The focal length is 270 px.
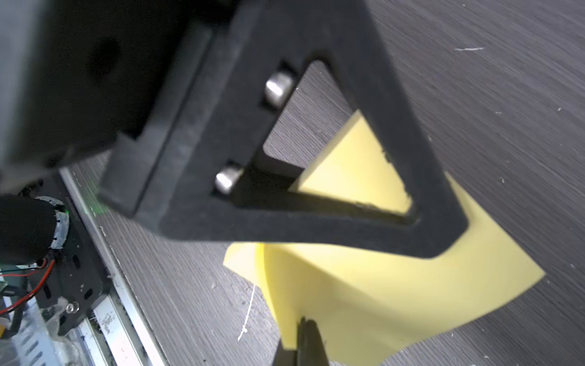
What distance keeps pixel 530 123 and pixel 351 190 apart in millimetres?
222

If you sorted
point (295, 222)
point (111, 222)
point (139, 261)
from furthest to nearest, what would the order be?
point (111, 222) → point (139, 261) → point (295, 222)

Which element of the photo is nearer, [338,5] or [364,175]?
[338,5]

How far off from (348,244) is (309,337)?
0.101 feet

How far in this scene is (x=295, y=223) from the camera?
68 mm

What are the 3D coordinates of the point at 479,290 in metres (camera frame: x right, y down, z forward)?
(0.062, 0.033, 0.087)

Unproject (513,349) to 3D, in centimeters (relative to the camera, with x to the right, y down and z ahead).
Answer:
(15.2, 10.6, 18.2)

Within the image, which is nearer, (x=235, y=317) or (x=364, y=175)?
(x=364, y=175)

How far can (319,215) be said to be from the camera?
0.226ft

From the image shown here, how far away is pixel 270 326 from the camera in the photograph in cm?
22.9

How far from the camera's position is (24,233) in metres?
0.26

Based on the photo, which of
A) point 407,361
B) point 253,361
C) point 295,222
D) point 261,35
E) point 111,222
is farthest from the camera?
point 111,222

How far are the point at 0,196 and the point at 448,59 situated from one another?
1.364ft

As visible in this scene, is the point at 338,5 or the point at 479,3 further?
the point at 479,3

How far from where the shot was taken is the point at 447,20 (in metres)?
0.24

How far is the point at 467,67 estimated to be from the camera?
0.753 feet

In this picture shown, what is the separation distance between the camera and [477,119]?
0.717ft

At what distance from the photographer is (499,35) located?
0.748 ft

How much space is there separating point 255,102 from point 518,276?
95 millimetres

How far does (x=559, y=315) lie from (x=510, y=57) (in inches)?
7.42

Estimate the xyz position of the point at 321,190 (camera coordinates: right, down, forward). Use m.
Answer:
(0.008, 0.002, 0.077)

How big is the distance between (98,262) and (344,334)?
0.916 ft

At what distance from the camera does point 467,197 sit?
0.08 metres
